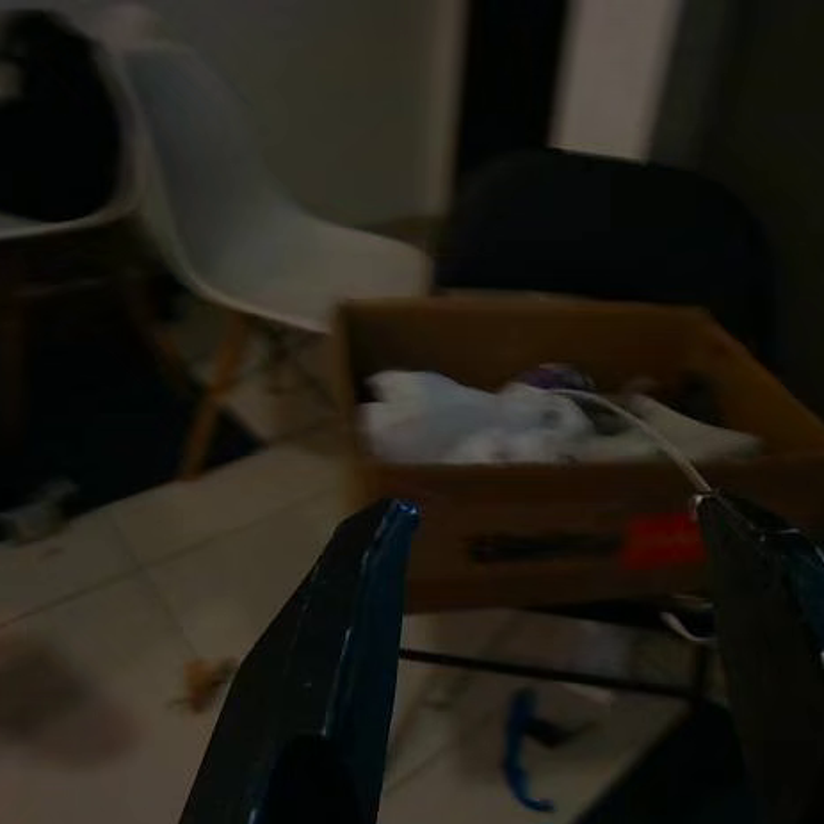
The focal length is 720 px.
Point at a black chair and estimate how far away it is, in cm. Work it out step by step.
Pixel: (595, 223)
Edges: (452, 203), (773, 278)
Apparent size = √((773 − 452)² + (278 − 203)²) = 330 px
True size ≈ 41.8 cm
Depth = focal length × true size / apparent size = 720 × 41.8 / 330 = 91.2 cm
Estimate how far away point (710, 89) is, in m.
0.911
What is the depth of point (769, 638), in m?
0.084
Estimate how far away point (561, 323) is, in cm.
81.9
